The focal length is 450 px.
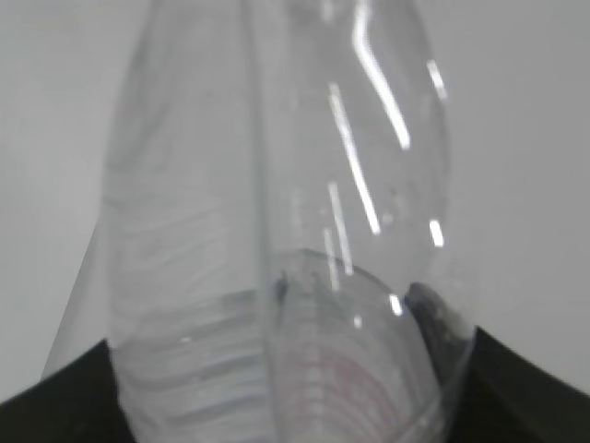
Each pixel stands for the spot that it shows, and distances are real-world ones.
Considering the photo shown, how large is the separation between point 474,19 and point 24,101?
42.5 cm

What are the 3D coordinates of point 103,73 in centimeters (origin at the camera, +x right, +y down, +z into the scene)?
(-20.4, -13.9, 48.2)

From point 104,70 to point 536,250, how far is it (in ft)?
1.474

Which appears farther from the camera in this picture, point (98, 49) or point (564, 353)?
point (98, 49)

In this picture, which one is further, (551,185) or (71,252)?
(71,252)

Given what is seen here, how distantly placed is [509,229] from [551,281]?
51 millimetres

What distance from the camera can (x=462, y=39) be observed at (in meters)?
0.389

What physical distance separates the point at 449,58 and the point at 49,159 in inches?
15.54

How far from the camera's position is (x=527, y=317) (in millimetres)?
367

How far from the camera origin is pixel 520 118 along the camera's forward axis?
0.371m

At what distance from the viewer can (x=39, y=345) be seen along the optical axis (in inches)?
17.89

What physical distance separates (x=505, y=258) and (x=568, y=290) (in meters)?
0.049

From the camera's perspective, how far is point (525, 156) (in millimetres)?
370

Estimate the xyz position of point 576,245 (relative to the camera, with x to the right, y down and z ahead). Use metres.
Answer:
(0.216, 0.031, 0.352)

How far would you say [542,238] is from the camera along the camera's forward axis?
364 mm

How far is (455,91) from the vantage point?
0.391 metres

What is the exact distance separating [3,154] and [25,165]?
0.021 m

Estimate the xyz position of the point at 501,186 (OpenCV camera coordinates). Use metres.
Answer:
(0.169, -0.015, 0.378)

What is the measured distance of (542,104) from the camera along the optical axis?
0.365 m

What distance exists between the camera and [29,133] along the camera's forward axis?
1.463 feet

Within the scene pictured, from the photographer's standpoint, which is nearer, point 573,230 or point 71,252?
point 573,230
